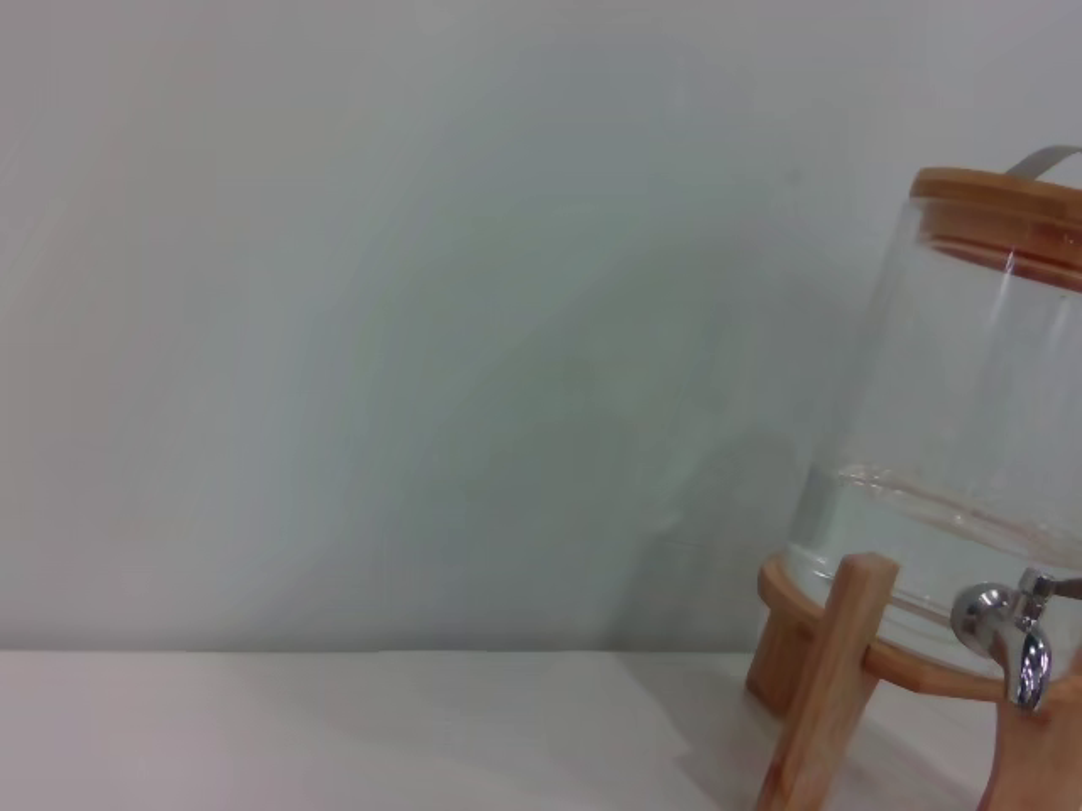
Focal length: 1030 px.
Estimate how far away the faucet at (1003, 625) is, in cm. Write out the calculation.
True span ≈ 4.3 cm
Edge pixels: (954, 606), (1047, 642)
Span in pixels = √((1047 - 954)² + (642 - 606)²) = 100 px
Depth = focal length × true span / span in pixels = 1030 × 4.3 / 100 = 44.3 cm
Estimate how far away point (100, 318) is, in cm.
43.7
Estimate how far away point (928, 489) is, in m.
0.514
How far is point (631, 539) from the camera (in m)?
0.628
